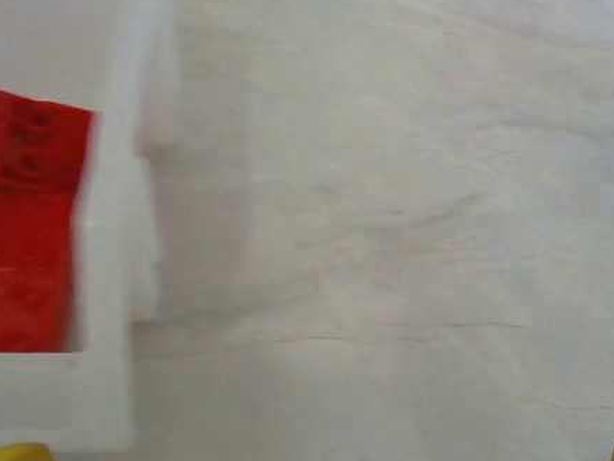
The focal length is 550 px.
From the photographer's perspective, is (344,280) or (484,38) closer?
(344,280)

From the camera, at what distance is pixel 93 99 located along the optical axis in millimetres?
260

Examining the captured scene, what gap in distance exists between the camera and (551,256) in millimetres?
243

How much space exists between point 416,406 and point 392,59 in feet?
0.668

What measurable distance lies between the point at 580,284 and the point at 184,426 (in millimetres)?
174

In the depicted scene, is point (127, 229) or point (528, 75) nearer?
point (127, 229)

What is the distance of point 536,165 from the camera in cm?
27.7

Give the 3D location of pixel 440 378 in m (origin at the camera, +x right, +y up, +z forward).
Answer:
(0.050, -0.055, 0.201)

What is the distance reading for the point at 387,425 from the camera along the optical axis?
18.9 centimetres

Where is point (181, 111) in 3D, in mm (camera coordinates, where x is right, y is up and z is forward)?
(-61, 57, 274)

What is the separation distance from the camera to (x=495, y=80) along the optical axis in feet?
1.040

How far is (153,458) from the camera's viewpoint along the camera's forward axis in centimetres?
17.5

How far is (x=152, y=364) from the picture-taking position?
0.194 m

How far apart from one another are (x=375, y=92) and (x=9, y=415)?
229 millimetres

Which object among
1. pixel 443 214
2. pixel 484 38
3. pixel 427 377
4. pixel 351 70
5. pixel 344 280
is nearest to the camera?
pixel 427 377

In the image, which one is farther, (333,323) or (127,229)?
(333,323)

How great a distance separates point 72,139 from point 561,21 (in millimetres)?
318

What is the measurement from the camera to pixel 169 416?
184mm

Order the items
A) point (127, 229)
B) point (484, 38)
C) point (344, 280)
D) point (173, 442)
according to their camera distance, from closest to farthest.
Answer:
1. point (127, 229)
2. point (173, 442)
3. point (344, 280)
4. point (484, 38)

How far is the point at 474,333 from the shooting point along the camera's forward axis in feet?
0.704

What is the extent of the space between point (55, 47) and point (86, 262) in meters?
0.136

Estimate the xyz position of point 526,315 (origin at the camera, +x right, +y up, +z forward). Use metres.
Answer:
(0.090, -0.035, 0.222)

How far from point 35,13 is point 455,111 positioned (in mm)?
201
